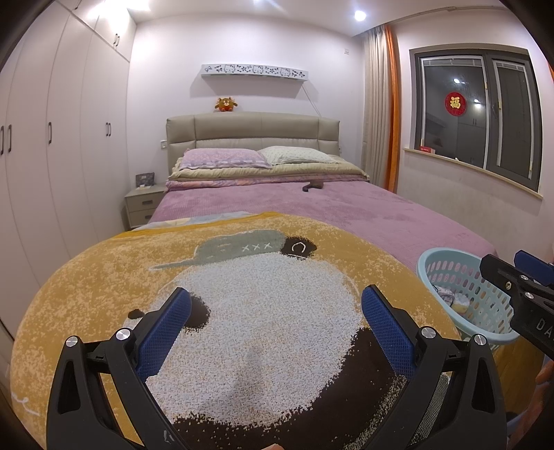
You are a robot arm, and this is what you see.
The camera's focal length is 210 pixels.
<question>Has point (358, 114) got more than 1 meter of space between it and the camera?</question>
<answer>Yes</answer>
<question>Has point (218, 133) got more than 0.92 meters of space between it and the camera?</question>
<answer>Yes</answer>
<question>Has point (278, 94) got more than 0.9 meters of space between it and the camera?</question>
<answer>Yes</answer>
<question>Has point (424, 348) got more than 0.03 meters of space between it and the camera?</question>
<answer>Yes</answer>
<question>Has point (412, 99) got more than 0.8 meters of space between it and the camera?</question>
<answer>Yes</answer>
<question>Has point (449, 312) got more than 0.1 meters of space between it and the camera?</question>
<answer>Yes</answer>
